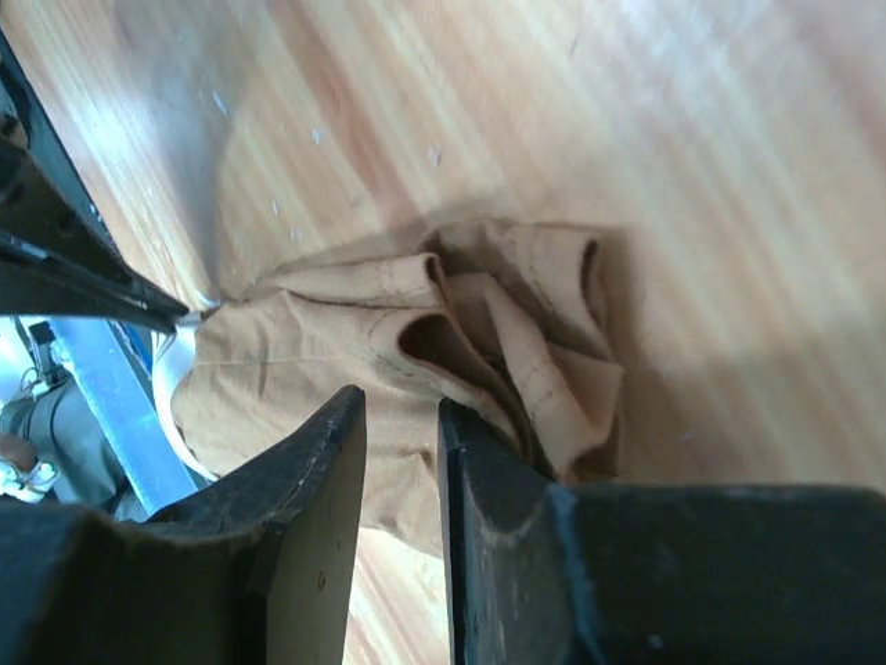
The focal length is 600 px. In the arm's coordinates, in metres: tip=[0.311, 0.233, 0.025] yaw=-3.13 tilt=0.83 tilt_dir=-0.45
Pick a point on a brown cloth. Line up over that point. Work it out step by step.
Brown cloth: at (465, 322)
Going straight down, the gripper lands at: (401, 400)
Error right in the picture ≈ 0.017 m
Error up in the picture ≈ 0.028 m
Picture right, in the arm's axes = (cos(yaw), sin(yaw)) = (cos(-3.13), sin(-3.13)) = (-1.000, -0.012)
Picture up, in the arm's axes = (-sin(yaw), cos(yaw)) = (0.012, -1.000)
Move = error right × picture right + error up × picture up = 0.017 × (-1.000, -0.012) + 0.028 × (0.012, -1.000) = (-0.017, -0.028) m
Target = tip + move = (0.311, 0.233) + (-0.017, -0.028) = (0.294, 0.205) m
Length of the move = √((-0.017)² + (-0.028)²) = 0.033 m
Lined up already (within 0.02 m)? 0.033 ≥ 0.02, so no
